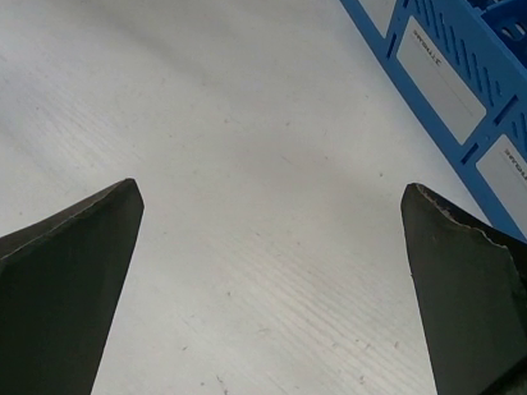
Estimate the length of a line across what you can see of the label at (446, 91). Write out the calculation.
Actual span ≈ 8.5 cm
Endpoints: (404, 35), (474, 128)
Span in the image = √((474 − 404)² + (128 − 35)²) = 116 px
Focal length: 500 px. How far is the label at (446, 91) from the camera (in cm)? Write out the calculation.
Depth = focal length × actual span ÷ span in the image = 500 × 8.5 ÷ 116 = 36.6 cm
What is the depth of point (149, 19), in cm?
43.5
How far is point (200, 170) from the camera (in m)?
0.374
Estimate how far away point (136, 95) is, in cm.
40.1
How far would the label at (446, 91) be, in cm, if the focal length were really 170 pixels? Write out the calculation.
Depth = focal length × actual span ÷ span in the image = 170 × 8.5 ÷ 116 = 12.5 cm
